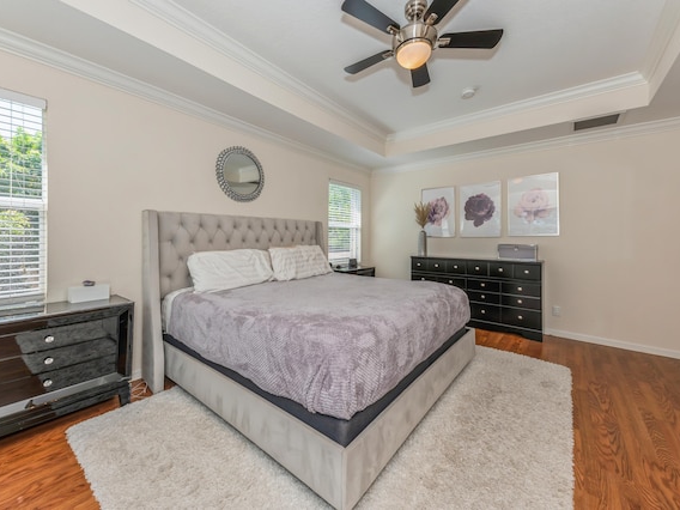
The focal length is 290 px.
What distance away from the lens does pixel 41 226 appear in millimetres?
2130

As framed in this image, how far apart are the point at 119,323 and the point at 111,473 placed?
37.5 inches

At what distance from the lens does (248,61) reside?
8.37 feet

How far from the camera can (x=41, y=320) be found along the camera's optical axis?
1.75 m

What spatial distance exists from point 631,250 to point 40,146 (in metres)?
5.75

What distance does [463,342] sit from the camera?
2.62 metres

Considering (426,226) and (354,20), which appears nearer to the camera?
(354,20)

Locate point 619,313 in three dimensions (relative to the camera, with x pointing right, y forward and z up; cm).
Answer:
(330, 343, -69)

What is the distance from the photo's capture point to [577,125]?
3291 mm

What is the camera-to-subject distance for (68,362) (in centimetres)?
189

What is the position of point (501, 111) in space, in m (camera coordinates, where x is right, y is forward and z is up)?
(1.95, 3.52, 1.73)

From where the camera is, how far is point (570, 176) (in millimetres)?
3669

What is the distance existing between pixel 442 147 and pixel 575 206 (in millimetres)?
1810

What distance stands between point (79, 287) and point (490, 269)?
168 inches

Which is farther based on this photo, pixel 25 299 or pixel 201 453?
pixel 25 299

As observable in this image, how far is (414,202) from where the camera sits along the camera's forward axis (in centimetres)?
493

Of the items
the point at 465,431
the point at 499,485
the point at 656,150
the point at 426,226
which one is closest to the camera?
the point at 499,485

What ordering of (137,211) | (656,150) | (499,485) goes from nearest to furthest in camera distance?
1. (499,485)
2. (137,211)
3. (656,150)

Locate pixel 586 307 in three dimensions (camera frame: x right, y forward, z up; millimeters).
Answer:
(3065, 3616, -651)

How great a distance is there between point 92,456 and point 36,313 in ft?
3.12

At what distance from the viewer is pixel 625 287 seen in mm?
3396

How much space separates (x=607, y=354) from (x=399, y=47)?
12.4ft
